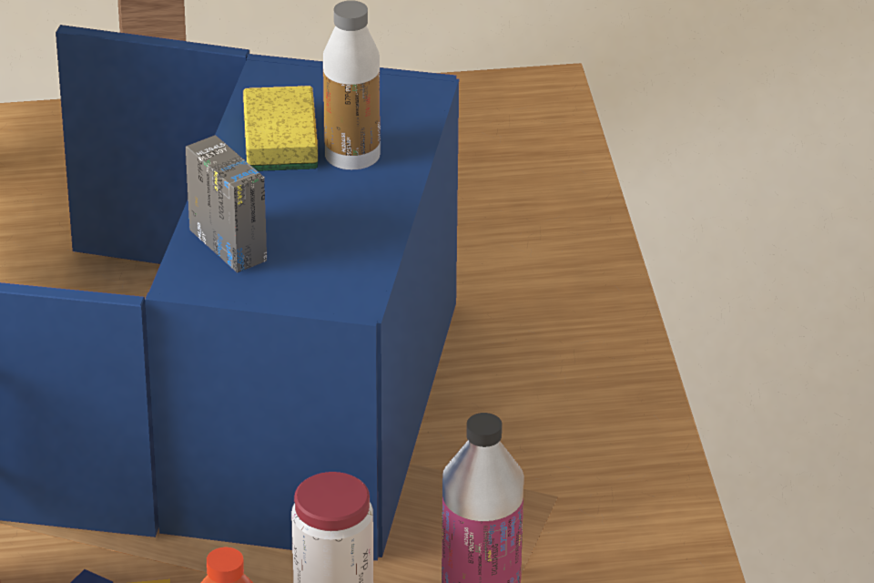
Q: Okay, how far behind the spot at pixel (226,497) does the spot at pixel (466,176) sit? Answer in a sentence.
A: From the viewpoint, the spot at pixel (466,176) is farther than the spot at pixel (226,497) by approximately 0.49 meters.
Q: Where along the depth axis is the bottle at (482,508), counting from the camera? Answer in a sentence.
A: The bottle at (482,508) sits 2.69 meters from the camera.
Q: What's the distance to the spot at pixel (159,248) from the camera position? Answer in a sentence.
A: The picture puts the spot at pixel (159,248) at a depth of 3.16 meters.
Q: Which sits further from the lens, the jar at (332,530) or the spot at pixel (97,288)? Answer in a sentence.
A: For the spot at pixel (97,288) versus the jar at (332,530), the deeper object is the spot at pixel (97,288).
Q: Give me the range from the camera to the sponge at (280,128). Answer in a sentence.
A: The camera sees the sponge at (280,128) at a depth of 2.85 meters.
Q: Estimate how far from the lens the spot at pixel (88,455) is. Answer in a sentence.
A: Along the camera's viewing axis, the spot at pixel (88,455) is 2.80 meters out.
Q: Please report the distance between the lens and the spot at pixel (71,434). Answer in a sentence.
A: As far as I can tell, the spot at pixel (71,434) is 2.79 meters from the camera.
